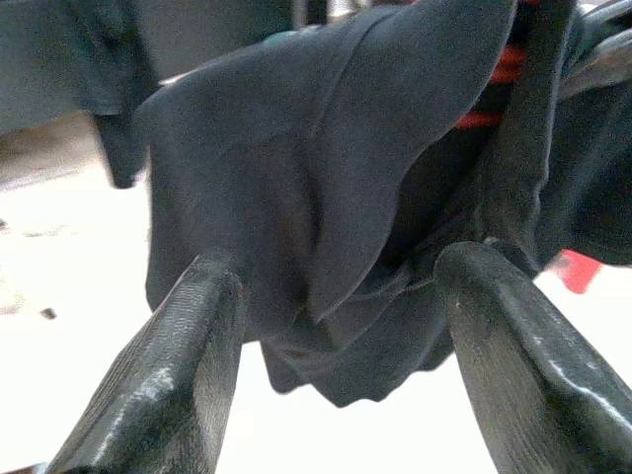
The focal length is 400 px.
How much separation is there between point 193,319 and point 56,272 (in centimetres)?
115.0

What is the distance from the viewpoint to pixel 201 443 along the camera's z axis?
0.203 ft

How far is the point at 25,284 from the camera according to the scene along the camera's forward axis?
92.9 centimetres

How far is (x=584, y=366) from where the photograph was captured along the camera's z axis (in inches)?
2.28

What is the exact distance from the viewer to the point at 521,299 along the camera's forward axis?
70 mm

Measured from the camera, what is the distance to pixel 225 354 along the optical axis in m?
0.073

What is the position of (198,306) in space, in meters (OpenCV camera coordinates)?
(-0.021, 0.012, 0.069)

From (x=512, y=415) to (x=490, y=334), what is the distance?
14mm

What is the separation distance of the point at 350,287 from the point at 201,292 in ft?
0.338

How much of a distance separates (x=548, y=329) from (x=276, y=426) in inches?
33.27

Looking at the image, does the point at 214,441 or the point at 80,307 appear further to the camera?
the point at 80,307

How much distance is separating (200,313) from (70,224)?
4.148ft

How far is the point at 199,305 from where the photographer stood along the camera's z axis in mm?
69

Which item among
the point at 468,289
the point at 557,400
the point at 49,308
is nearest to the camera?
the point at 557,400

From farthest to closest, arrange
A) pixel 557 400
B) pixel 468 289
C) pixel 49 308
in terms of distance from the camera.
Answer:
pixel 49 308 > pixel 468 289 > pixel 557 400

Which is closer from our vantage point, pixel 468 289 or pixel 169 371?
pixel 169 371

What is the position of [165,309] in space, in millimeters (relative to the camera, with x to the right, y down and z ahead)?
(-28, 13, 71)

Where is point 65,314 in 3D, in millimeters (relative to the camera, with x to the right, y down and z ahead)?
(-599, 181, 931)

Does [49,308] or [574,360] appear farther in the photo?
[49,308]

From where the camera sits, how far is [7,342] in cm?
88.5

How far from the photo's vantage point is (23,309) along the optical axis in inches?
36.82

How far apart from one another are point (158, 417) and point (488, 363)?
56 mm

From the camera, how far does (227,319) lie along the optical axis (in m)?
0.074
